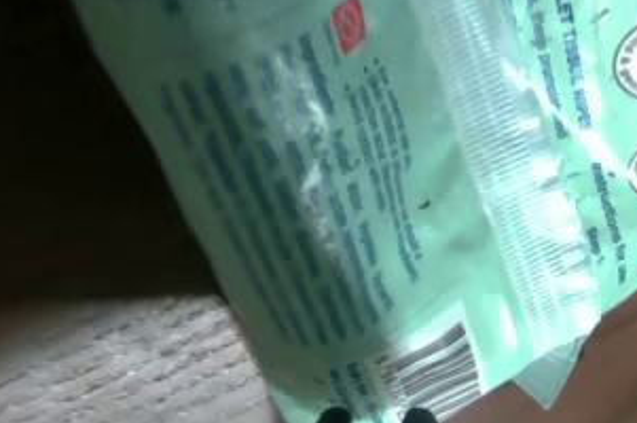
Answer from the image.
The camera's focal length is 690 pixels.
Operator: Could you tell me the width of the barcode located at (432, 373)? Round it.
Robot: 0.01 metres
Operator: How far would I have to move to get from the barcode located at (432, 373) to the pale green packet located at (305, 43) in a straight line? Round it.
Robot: 0.05 metres
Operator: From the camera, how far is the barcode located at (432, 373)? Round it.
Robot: 0.10 metres
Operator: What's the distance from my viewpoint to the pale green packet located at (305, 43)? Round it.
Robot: 0.07 metres
